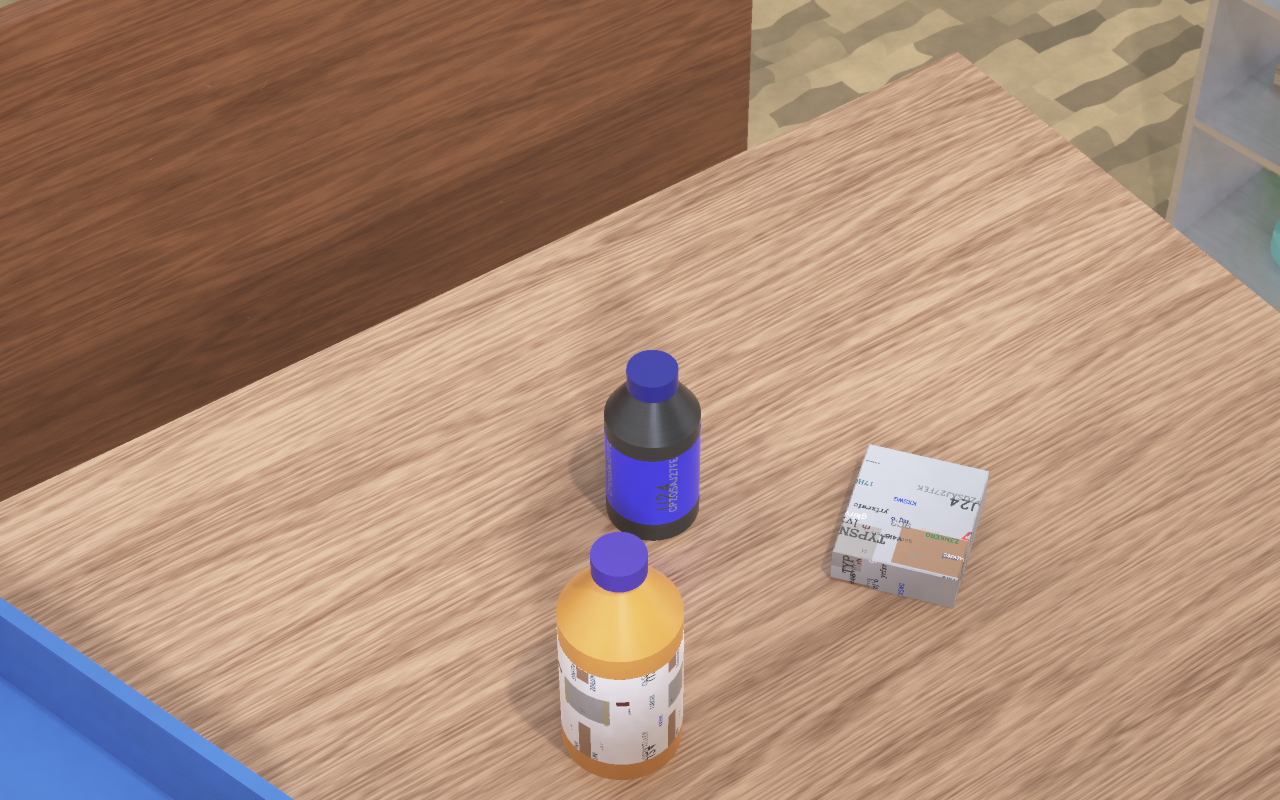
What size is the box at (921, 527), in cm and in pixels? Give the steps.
Real size ≈ 7.5 cm
Edges: (847, 510), (972, 540)
Apparent size = √((972 − 847)² + (540 − 510)²) = 129 px
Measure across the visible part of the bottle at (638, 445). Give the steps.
Real size ≈ 5.5 cm
Edges: (605, 445), (699, 445)
Apparent size = 699 − 605 = 94 px
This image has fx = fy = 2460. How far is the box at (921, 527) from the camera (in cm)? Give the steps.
Depth = focal length × real size / apparent size = 2460 × 7.5 / 129 = 143.0 cm
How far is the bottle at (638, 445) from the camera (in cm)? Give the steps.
Depth = focal length × real size / apparent size = 2460 × 5.5 / 94 = 143.9 cm
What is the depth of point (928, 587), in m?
1.434
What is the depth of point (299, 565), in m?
1.466
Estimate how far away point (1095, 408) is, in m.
1.549
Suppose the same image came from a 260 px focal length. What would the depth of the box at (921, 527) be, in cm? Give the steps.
Depth = focal length × real size / apparent size = 260 × 7.5 / 129 = 15.1 cm
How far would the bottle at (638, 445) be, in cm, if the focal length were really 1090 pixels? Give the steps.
Depth = focal length × real size / apparent size = 1090 × 5.5 / 94 = 63.8 cm
